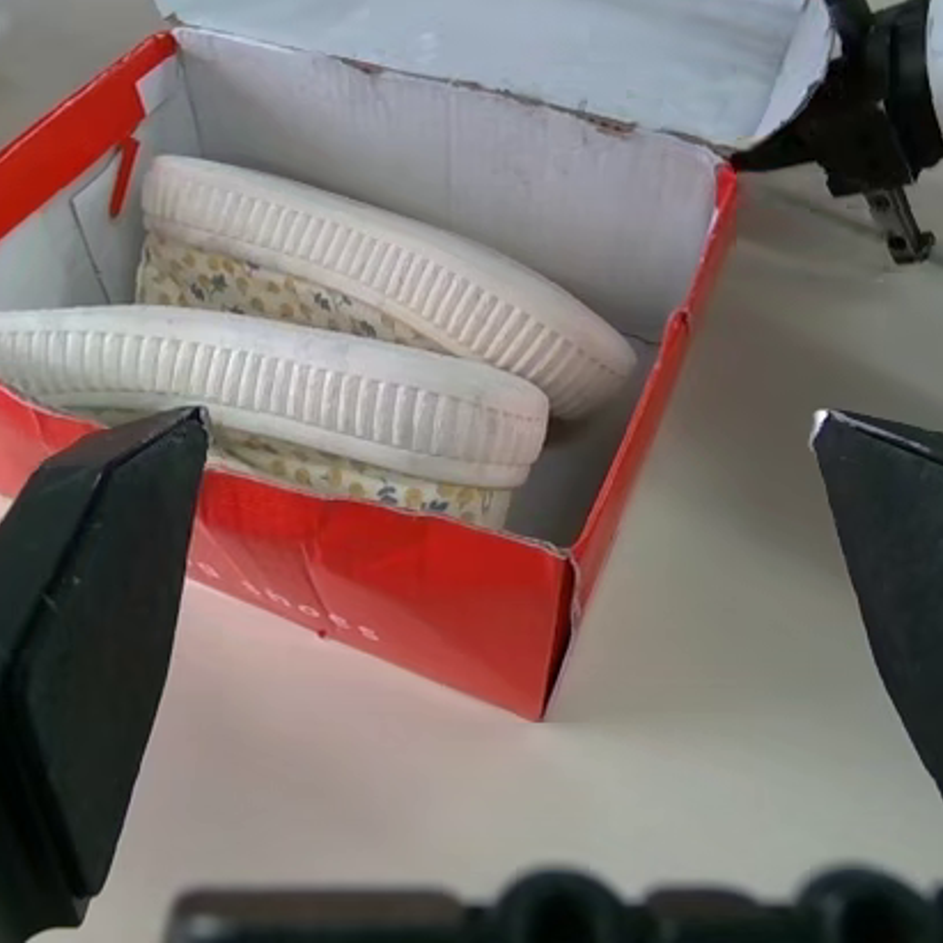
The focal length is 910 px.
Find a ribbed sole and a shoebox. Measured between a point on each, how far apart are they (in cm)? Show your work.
Ribbed sole: at (455, 290), depth ≈ 23.4 cm
Shoebox: at (538, 88), depth ≈ 26.0 cm
Difference in the image plane ≈ 6.6 cm
Depth difference = 26.0 - 23.4 = 2.6 cm
Total distance = √(difference in the image plane² + depth difference²) = √(6.6² + 2.6²) = 7.1 cm
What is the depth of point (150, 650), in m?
0.084
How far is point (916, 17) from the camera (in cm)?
25.8
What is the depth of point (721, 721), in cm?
22.0
